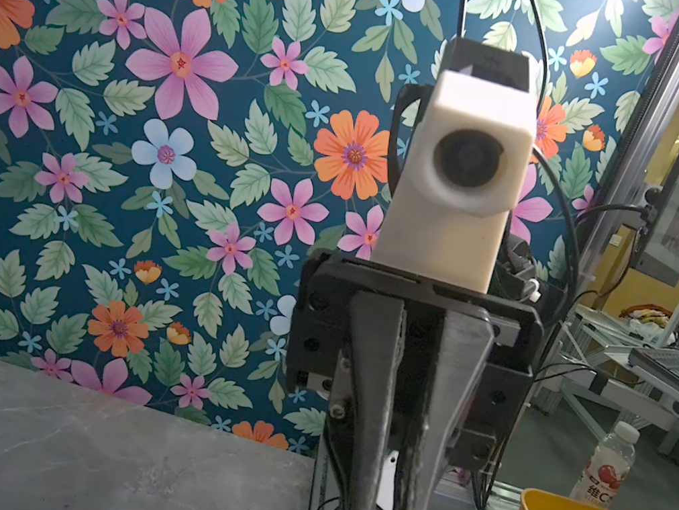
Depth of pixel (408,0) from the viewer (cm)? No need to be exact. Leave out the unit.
63
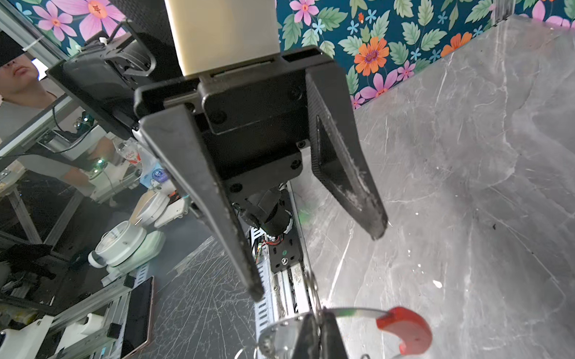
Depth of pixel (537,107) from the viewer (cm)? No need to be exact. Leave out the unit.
41
